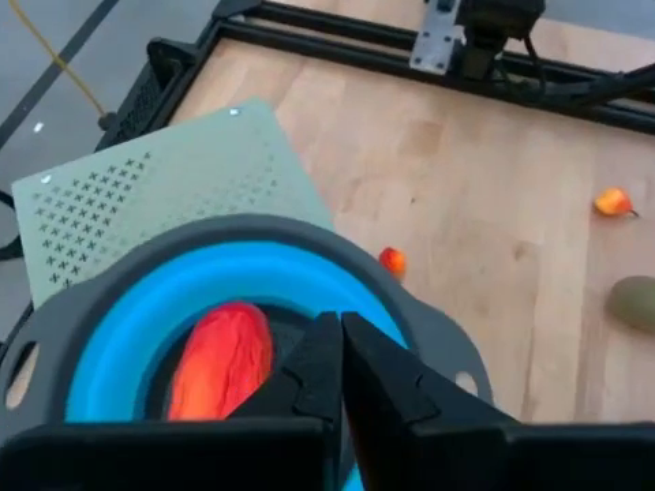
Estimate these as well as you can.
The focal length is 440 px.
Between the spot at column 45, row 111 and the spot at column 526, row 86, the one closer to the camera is the spot at column 526, row 86.
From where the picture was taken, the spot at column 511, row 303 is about 48.5 cm away.
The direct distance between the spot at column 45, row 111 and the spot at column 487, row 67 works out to 173.9 cm.
